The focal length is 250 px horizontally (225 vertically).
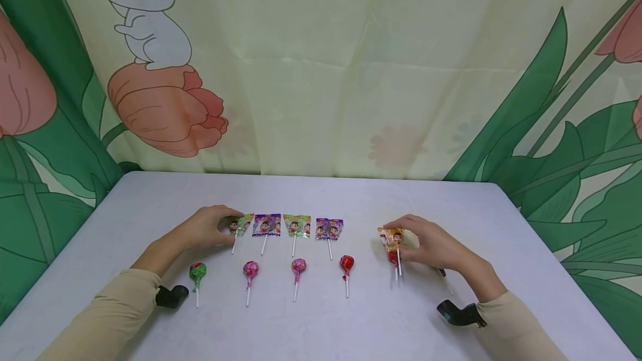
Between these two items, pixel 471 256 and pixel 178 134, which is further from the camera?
pixel 178 134

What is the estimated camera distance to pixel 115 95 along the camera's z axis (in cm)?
48.9

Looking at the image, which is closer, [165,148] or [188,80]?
[188,80]

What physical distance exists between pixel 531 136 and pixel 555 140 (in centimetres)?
7.9

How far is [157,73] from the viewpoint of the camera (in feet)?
1.564

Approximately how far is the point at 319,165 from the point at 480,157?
1.414ft

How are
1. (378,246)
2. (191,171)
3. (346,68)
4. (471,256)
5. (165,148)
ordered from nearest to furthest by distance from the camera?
(471,256)
(346,68)
(378,246)
(165,148)
(191,171)

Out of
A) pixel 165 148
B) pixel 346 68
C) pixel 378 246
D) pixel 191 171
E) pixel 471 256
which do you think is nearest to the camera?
pixel 471 256

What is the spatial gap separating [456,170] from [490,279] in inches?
16.15

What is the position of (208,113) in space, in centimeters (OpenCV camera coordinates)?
(-24.9, -16.4, 56.5)

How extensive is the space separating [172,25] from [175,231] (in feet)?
1.269

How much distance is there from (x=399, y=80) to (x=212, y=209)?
46.6cm

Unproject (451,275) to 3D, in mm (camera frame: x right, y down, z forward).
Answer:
(256, 206, 487)

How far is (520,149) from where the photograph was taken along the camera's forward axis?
0.707 meters

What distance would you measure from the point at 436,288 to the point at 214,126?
60.2cm

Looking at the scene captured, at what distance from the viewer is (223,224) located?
0.544m

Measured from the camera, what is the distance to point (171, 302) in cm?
39.2

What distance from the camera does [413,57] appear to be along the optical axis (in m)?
0.479

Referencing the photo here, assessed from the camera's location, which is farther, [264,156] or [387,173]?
[387,173]

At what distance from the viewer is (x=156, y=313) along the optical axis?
0.407 metres

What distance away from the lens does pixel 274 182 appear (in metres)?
0.668

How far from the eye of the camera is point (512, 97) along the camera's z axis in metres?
0.540

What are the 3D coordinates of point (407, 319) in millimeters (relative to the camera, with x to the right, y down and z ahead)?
(148, 264, 428)
